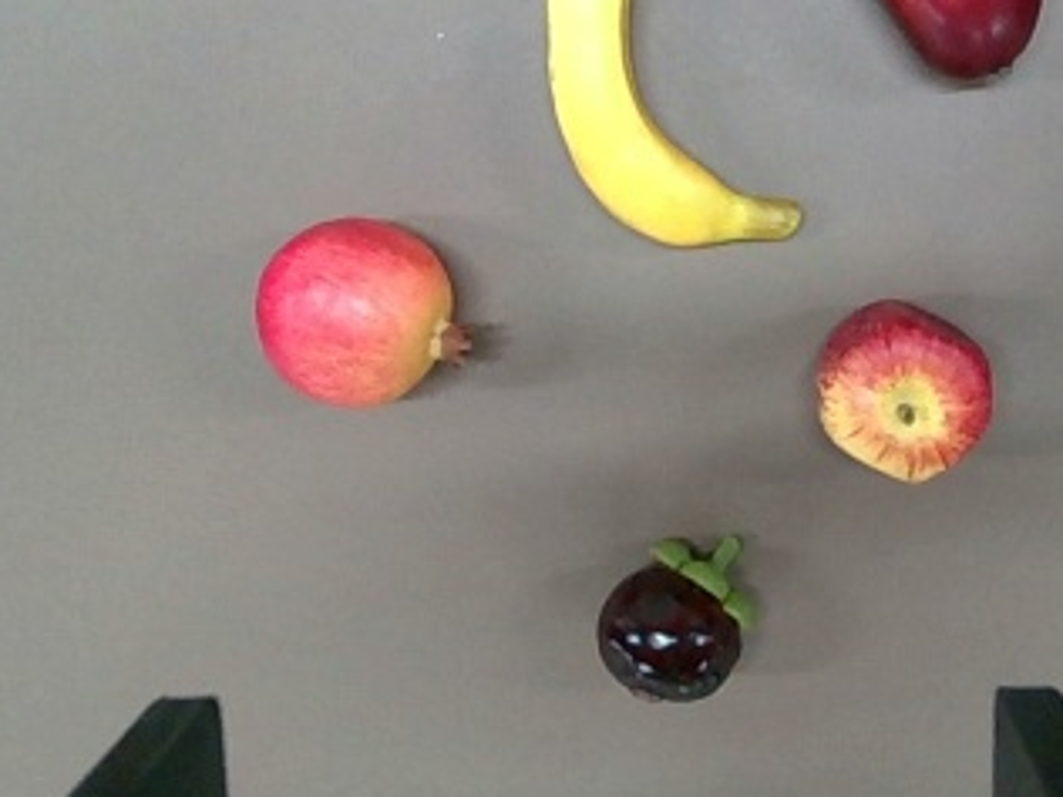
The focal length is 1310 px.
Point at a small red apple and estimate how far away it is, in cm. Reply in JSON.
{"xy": [903, 381], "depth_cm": 50.8}
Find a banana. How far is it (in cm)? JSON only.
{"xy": [657, 190], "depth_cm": 53.2}
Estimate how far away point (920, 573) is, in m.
0.58
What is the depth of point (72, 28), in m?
0.56
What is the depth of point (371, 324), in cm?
51.0
